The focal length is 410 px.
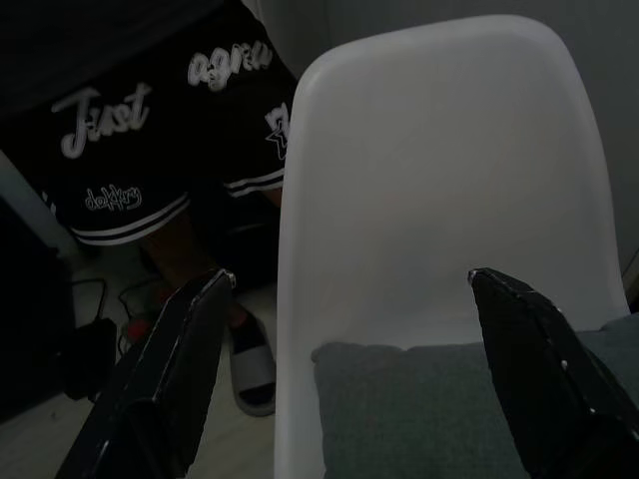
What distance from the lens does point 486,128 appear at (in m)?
0.427

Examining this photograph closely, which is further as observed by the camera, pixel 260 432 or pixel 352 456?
pixel 260 432

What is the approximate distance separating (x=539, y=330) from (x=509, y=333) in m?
0.012

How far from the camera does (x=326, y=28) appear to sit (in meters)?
0.982

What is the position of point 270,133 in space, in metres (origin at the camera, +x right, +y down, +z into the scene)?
(-0.072, -0.145, 0.560)

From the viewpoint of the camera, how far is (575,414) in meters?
0.067

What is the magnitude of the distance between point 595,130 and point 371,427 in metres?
0.376

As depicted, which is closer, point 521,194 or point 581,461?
point 581,461

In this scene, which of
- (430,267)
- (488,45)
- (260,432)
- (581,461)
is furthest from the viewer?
(260,432)

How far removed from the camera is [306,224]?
45.6 cm

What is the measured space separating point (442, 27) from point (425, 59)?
3.4cm

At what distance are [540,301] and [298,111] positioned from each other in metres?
0.373

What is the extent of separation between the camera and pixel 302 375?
52.2cm

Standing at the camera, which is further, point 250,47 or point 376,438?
point 250,47

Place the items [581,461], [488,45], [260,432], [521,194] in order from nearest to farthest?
[581,461] < [488,45] < [521,194] < [260,432]

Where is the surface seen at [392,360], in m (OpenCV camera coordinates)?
(0.081, 0.140, 0.467)

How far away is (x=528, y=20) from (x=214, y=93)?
36.4cm

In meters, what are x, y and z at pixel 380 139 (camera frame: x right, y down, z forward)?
(0.063, -0.107, 0.436)

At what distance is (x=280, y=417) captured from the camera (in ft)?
1.679

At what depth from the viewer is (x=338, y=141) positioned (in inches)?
16.98

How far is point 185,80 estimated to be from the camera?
50.1 centimetres

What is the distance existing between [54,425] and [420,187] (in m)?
1.004

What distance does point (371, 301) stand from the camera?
526 mm
